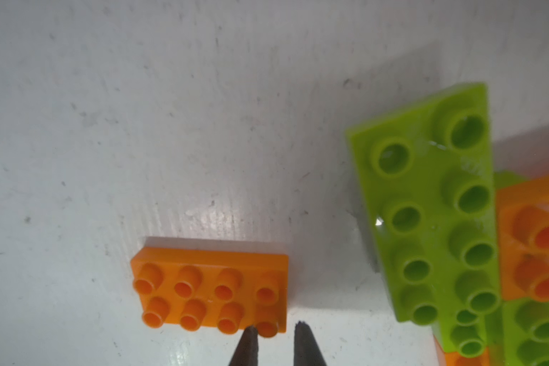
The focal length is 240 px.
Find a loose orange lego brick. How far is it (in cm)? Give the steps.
Position in the image: (211, 293)
Edge pixels: (133, 287), (287, 296)
Span in the image = sqrt((287 - 133)^2 + (296 - 287)^2) = 154 px
Real span: about 6.2 cm
Distance from the camera = focal length * real span / span in the image = 240 * 6.2 / 154 = 9.7 cm
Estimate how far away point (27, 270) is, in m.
0.115
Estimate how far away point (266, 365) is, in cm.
12.4
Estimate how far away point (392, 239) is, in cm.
7.4
